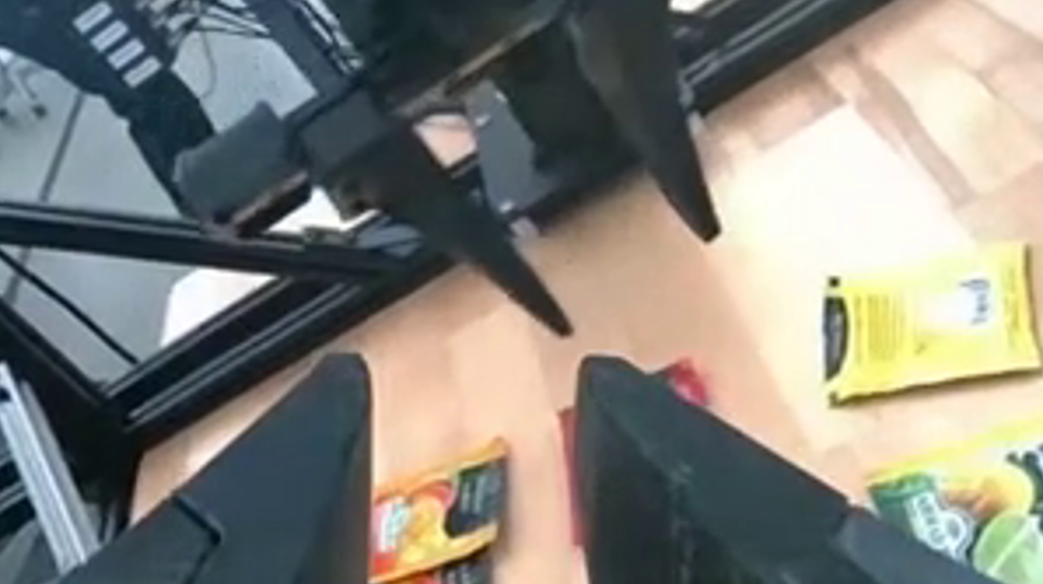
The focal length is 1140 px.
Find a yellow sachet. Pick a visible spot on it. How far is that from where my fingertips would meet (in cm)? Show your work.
Where the fingertips would meet: pixel (471, 439), depth ~ 10.9 cm
Yellow sachet: pixel (932, 323), depth ~ 42.6 cm
Forward = object depth - fingertip depth = 42.6 - 10.9 = 31.7 cm
Right of the fingertips ~ 20.5 cm
Down from the fingertips ~ 1.1 cm
Total distance = sqrt(forward**2 + right**2 + down**2) = sqrt(31.7**2 + 20.5**2 + 1.1**2) = 37.8 cm
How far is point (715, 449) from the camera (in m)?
0.090
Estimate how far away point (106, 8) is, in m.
2.033
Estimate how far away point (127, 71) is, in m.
2.087
